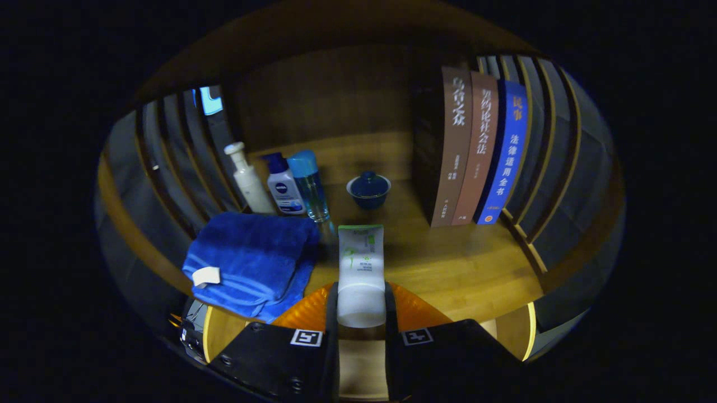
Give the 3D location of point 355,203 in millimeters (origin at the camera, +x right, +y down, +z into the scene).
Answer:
(-12, -13, 356)

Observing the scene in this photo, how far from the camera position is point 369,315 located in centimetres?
10.8

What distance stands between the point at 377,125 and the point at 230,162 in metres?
0.32

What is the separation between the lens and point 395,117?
313mm

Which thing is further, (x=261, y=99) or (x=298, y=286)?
(x=261, y=99)

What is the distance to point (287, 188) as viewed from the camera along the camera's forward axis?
299 millimetres

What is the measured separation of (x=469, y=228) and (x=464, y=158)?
0.460 ft

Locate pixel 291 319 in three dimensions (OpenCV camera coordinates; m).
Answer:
(-0.040, 0.071, 0.079)

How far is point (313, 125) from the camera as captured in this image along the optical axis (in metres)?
0.33

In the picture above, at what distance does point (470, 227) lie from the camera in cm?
26.6

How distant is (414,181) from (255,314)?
15.87 inches

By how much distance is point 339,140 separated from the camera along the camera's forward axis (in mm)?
353

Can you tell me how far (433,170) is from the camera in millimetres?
241

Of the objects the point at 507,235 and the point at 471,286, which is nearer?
the point at 471,286

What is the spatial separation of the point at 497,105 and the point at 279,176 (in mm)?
343

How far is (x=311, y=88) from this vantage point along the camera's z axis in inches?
10.55

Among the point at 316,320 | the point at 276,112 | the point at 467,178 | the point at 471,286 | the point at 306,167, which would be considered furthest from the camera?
the point at 276,112

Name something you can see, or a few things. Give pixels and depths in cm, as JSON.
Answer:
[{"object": "white tube", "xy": [361, 268], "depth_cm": 13.7}, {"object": "towel", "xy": [246, 263], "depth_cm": 17.7}, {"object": "worktop", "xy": [448, 268], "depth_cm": 21.3}]
